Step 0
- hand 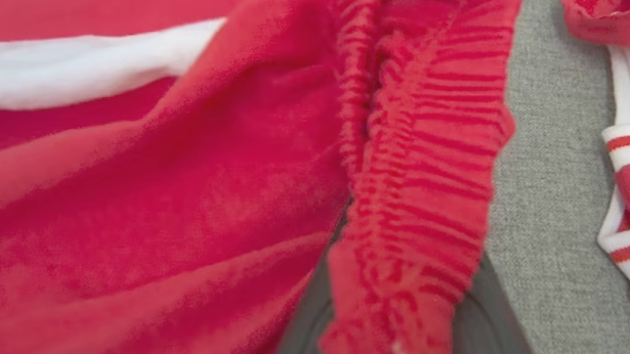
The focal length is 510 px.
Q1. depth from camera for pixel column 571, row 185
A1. 14.2 centimeters

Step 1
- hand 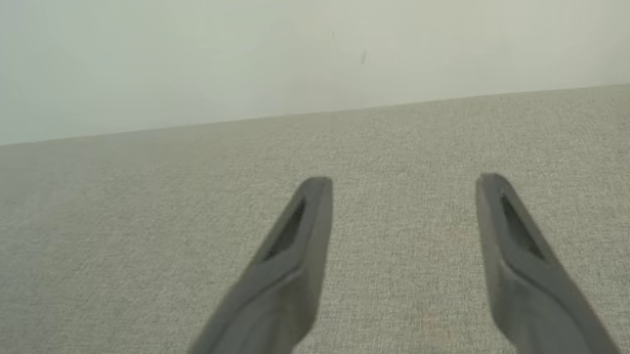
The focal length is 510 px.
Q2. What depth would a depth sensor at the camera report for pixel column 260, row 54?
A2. 67.7 centimeters

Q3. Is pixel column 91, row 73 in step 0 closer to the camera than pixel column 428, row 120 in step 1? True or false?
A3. True

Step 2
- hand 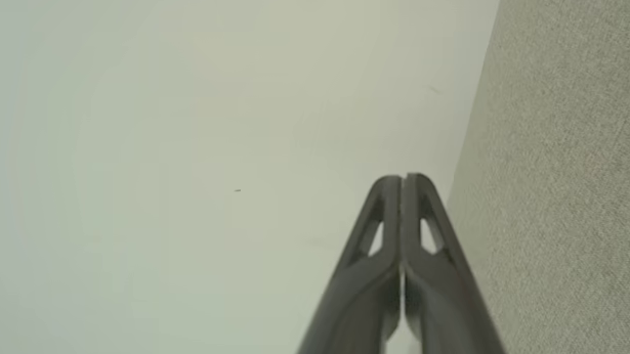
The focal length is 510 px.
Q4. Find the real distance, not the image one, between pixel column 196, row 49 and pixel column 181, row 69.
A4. 3.3 centimeters

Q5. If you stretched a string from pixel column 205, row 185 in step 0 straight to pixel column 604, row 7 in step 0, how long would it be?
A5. 14.9 centimeters

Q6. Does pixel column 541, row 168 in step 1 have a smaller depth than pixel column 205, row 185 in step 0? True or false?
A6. False

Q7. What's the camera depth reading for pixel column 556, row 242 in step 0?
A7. 13.4 centimeters

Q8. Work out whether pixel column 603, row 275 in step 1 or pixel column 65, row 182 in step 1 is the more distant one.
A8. Pixel column 65, row 182 in step 1

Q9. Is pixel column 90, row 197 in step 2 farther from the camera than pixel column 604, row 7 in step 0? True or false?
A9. True

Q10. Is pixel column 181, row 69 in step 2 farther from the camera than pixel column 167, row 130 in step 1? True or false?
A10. True

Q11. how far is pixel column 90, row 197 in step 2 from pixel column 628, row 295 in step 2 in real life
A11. 71.9 centimeters

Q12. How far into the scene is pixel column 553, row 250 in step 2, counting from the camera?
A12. 25.6 centimeters

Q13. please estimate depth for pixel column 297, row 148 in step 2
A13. 68.7 centimeters

